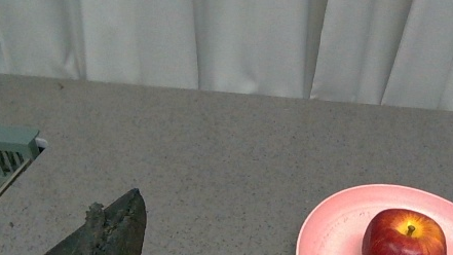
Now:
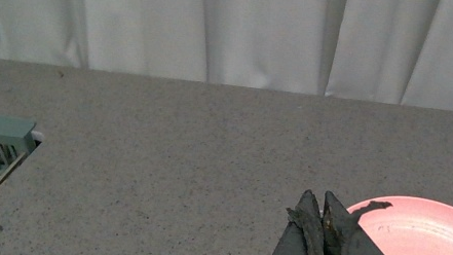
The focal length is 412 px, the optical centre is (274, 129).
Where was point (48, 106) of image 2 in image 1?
[50, 115]
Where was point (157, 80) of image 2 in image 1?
[152, 89]
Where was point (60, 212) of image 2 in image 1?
[65, 209]
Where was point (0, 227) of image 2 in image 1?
[11, 224]
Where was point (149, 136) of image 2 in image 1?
[146, 139]
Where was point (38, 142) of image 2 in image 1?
[42, 148]
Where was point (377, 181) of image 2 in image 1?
[359, 173]
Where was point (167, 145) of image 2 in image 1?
[164, 147]
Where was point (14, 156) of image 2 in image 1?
[19, 163]
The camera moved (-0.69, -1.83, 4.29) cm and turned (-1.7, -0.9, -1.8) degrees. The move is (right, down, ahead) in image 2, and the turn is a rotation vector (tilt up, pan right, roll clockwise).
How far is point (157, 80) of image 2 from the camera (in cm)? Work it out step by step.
In image 1: (152, 89)
Lens distortion: small
Without the rotation = (152, 89) rotated by (1.7, 0.9, 1.8) degrees = (160, 73)
Parallax in y = 73 − 80 = -7 px, too small to triangulate
Depth by eye ≈ 68.2 cm
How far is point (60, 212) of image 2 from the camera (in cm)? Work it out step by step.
In image 1: (65, 209)
Lens distortion: small
Without the rotation = (65, 209) rotated by (1.7, 0.9, 1.8) degrees = (72, 189)
Parallax in y = 189 − 212 = -23 px
Pixels from centre = 189 − 129 = 60 px
Depth = (focal length × move down − pixels from centre × move ahead) ÷ parallax = (412 × (-1.83) − 60 × 4.29) ÷ (-23) = (-753.96 − 257.4) ÷ (-23) = -1011.36 ÷ (-23) = 44.0 cm
